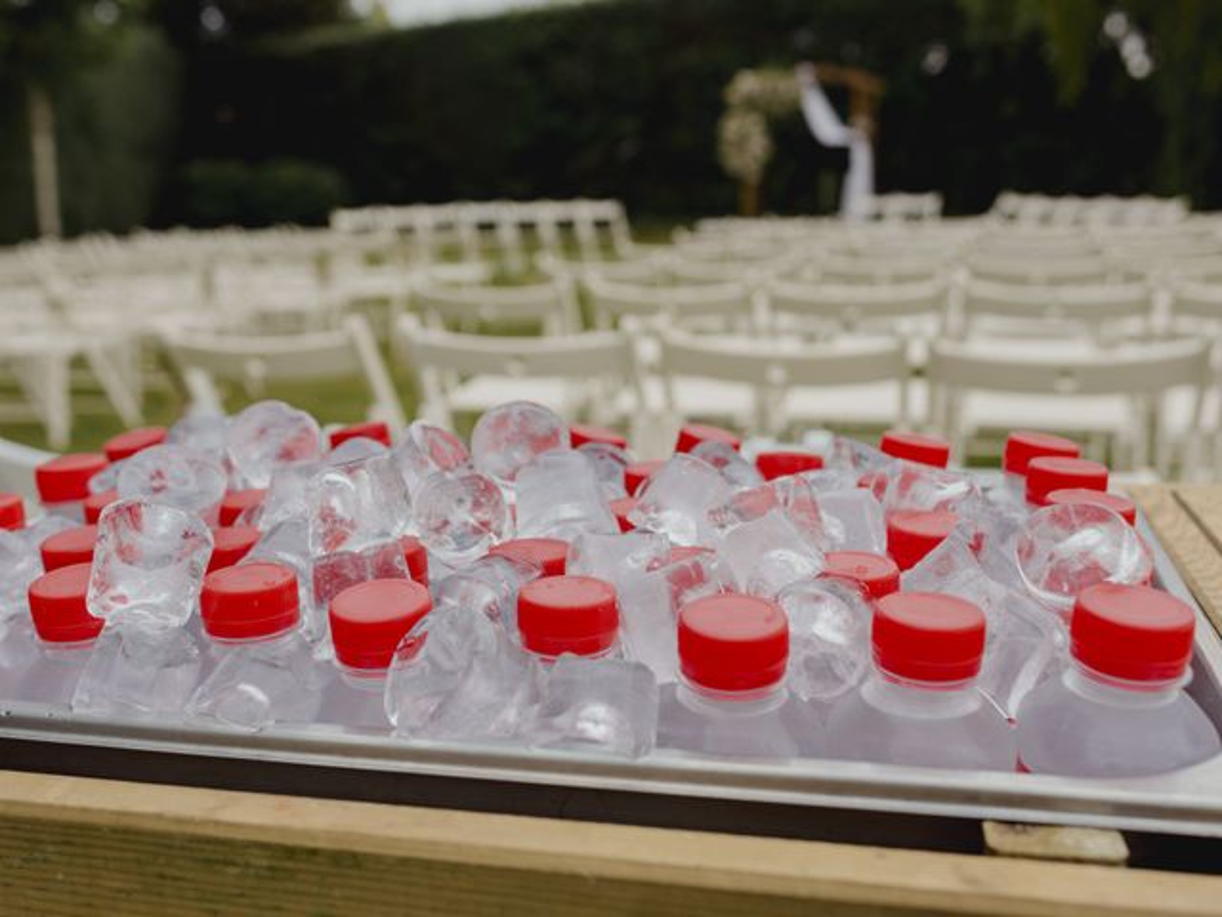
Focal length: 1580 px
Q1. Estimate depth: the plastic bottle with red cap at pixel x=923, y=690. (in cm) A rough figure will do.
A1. 47

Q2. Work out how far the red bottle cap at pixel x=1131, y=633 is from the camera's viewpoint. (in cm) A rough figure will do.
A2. 46

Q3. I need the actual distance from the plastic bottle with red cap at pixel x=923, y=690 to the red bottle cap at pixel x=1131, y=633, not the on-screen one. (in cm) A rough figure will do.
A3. 6

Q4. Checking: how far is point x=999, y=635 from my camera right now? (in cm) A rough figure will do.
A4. 51

